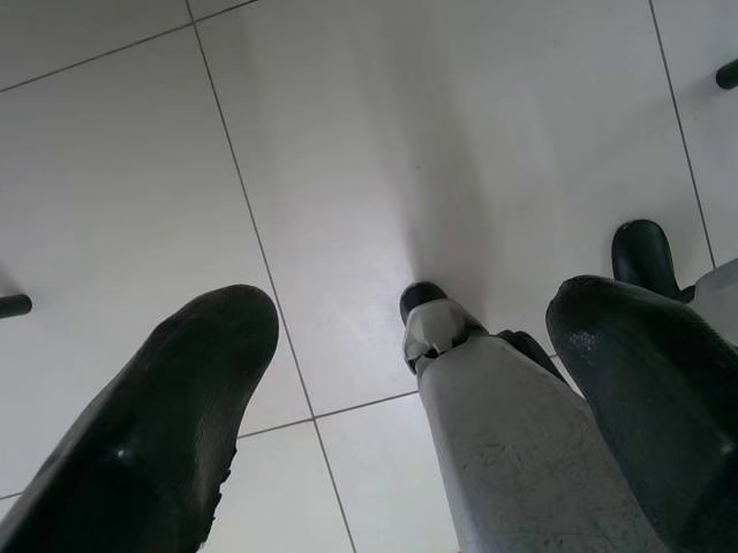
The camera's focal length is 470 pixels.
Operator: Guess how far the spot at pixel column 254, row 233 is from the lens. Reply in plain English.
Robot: Depth: 63.7 cm.
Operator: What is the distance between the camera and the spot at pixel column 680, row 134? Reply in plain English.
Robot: Its depth is about 59.2 cm.
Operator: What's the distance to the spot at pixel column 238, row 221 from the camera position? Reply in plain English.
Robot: The spot at pixel column 238, row 221 sits about 63.7 cm away.
